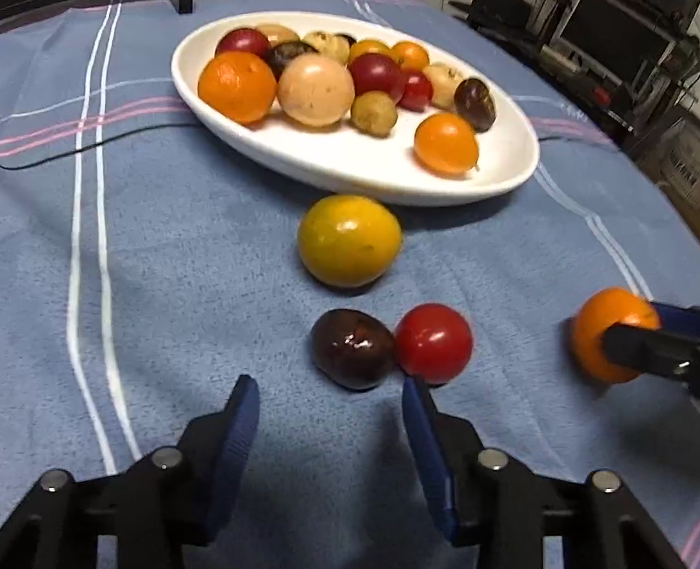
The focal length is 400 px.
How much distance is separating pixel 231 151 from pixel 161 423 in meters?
0.147

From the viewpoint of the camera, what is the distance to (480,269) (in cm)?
19.3

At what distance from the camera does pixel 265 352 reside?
0.139 metres

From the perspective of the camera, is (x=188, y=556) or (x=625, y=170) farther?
(x=625, y=170)

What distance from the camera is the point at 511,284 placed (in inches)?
7.61

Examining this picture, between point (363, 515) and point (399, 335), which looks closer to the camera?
point (363, 515)

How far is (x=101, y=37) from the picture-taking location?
268mm

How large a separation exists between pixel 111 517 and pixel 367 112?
0.230 m

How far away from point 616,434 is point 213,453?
18.7 cm

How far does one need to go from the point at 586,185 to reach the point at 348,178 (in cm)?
25.2

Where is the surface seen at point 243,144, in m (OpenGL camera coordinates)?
(-0.048, 0.063, -0.166)

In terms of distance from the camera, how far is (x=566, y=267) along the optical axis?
8.53 inches

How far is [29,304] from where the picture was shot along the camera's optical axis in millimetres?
115

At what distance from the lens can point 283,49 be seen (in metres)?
0.216

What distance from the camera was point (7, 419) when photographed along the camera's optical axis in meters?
0.093

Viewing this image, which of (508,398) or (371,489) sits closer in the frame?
(371,489)

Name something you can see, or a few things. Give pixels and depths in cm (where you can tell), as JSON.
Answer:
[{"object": "white plate", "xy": [369, 178], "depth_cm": 16.3}, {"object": "yellow fruit", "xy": [348, 240], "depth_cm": 14.6}, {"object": "black cable", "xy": [48, 160]}, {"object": "red tomato", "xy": [434, 342], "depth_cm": 13.3}, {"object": "dark purple fruit", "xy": [353, 348], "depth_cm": 12.8}]

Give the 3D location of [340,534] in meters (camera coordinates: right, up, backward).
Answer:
(-0.002, -0.079, -0.107)
